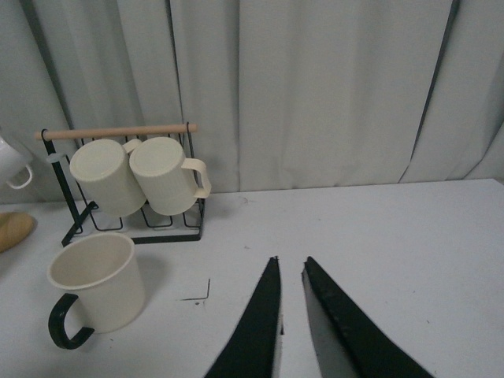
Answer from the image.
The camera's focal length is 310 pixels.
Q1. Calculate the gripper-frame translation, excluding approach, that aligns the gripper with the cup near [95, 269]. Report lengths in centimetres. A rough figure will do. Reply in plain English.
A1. Go 22 cm to the left and 23 cm down.

